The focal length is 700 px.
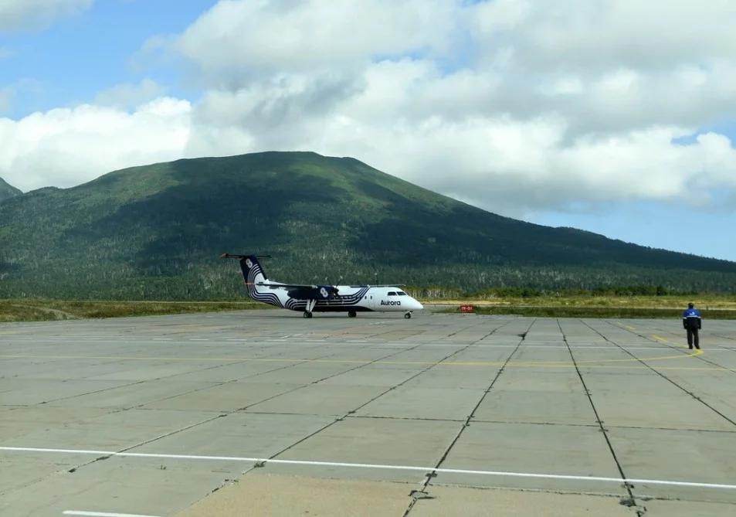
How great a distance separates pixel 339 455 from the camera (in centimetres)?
1051

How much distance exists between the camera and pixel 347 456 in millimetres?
10445

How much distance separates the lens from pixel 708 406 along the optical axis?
1489 centimetres

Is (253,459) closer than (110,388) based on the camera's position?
Yes

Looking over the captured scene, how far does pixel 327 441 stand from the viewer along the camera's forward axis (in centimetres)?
1147

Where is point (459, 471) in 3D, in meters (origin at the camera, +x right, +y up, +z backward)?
(1.25, -2.90, -9.60)

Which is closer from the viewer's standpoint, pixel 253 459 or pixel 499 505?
pixel 499 505

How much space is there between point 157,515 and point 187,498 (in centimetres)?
62

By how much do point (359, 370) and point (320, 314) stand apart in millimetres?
49912

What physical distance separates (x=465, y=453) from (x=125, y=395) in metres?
9.38

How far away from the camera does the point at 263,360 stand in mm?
24703

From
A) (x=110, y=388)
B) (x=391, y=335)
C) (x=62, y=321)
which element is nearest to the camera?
(x=110, y=388)

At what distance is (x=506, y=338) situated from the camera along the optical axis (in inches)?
1391

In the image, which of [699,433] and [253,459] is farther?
[699,433]

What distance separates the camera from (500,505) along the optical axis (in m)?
8.10

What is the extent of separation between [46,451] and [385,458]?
206 inches

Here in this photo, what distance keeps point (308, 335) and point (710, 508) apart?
104 feet

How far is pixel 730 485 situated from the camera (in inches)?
350

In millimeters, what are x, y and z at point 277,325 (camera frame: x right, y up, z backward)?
(-6435, -4785, -50125)

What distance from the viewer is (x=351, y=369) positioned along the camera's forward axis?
856 inches

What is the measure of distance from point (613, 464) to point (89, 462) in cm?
750

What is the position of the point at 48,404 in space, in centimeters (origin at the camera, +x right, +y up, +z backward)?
(-699, -319, -1539)

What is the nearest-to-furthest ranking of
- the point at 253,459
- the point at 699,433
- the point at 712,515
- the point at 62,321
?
the point at 712,515 < the point at 253,459 < the point at 699,433 < the point at 62,321
